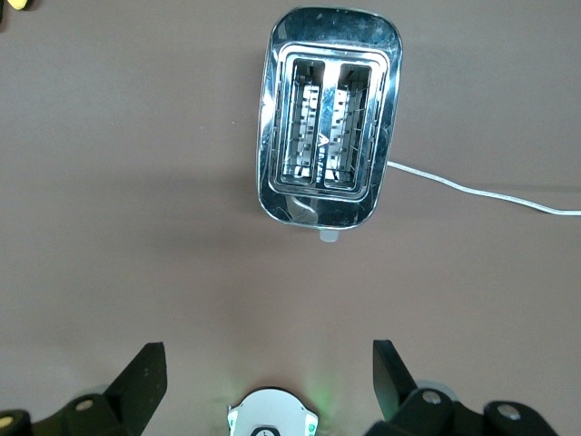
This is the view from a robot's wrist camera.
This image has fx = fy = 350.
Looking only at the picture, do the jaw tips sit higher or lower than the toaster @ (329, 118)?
Lower.
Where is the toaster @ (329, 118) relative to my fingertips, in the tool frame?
Right 5.5 centimeters, up 14.7 centimeters, forward 25.7 centimeters.
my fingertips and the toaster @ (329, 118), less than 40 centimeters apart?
Yep.
